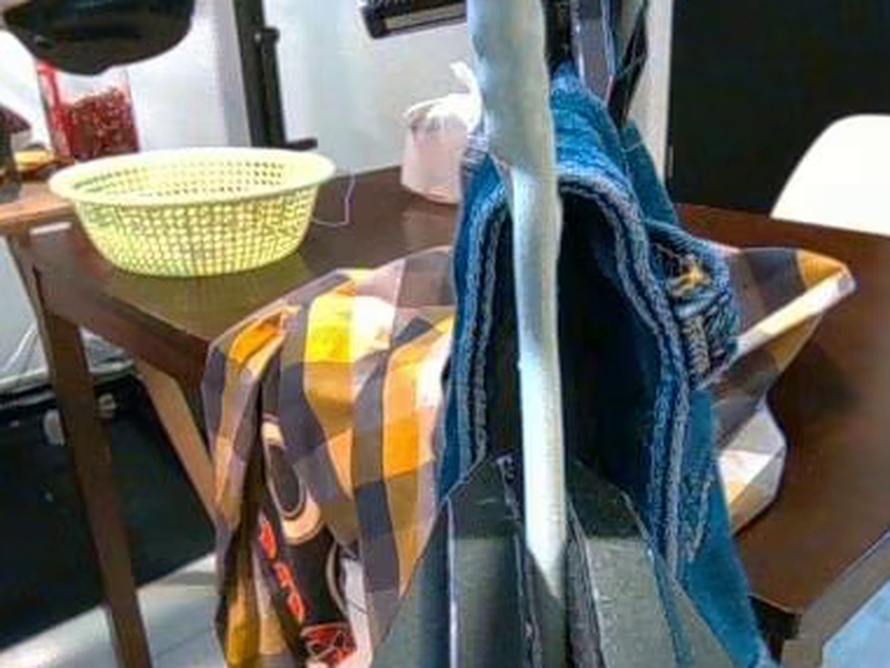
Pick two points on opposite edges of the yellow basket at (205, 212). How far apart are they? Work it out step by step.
Physical size ≈ 22.2 cm
Edge pixels: (78, 212), (311, 212)
Size in the image = 311 - 78 = 233 px
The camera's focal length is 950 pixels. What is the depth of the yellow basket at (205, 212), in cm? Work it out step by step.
Depth = focal length · physical size / size in the image = 950 · 22.2 / 233 = 90.5 cm
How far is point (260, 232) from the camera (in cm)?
91.2
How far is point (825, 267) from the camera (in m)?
0.70
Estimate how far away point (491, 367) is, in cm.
11.1
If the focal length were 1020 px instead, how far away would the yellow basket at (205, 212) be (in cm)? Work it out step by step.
Depth = focal length · physical size / size in the image = 1020 · 22.2 / 233 = 97.2 cm
